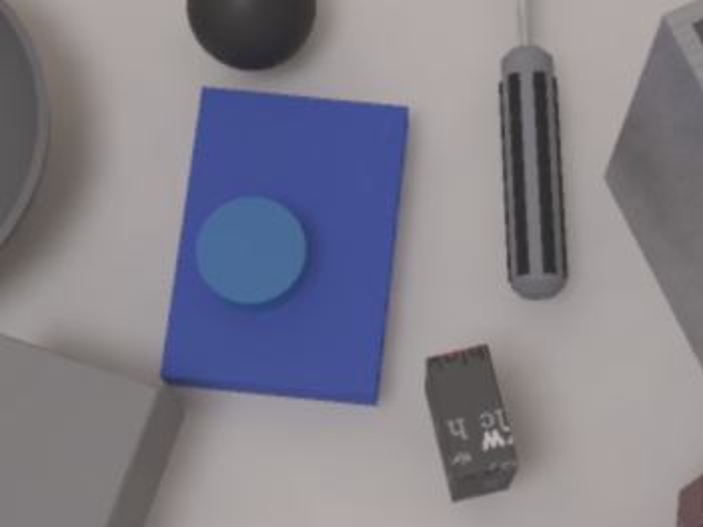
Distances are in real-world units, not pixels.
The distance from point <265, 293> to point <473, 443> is 80 mm.
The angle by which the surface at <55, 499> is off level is 0 degrees.
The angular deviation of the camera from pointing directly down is 15 degrees.
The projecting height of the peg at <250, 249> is 13 mm.
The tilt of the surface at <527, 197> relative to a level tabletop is 9 degrees.
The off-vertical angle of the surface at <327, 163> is 90 degrees.
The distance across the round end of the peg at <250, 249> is 32 mm.
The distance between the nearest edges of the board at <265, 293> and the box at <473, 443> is 14 mm.
